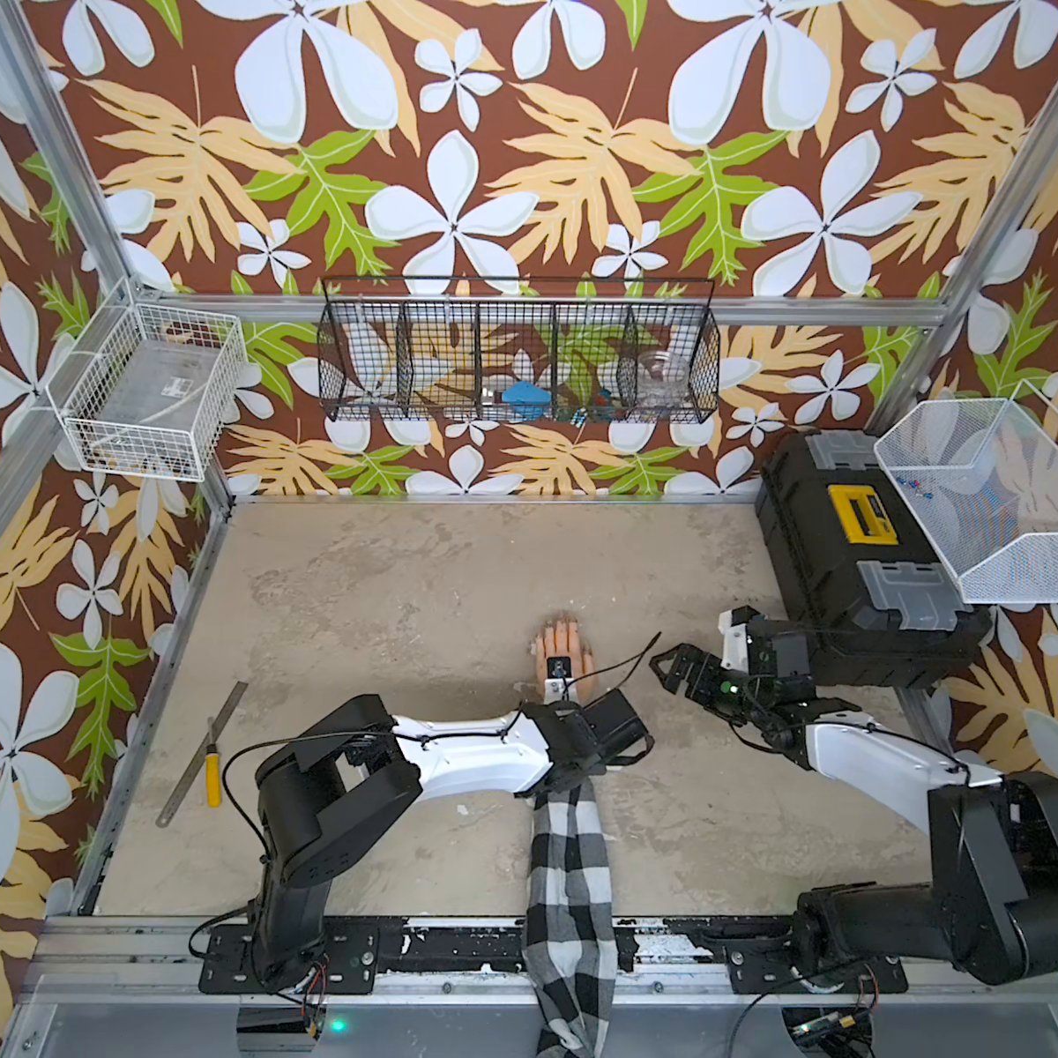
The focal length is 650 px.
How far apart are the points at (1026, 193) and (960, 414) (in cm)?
28.5
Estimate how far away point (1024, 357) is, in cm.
82.9
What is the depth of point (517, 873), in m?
0.820
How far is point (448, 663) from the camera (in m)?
1.015
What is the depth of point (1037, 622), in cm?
79.9
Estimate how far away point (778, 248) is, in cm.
90.3
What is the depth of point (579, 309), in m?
0.937
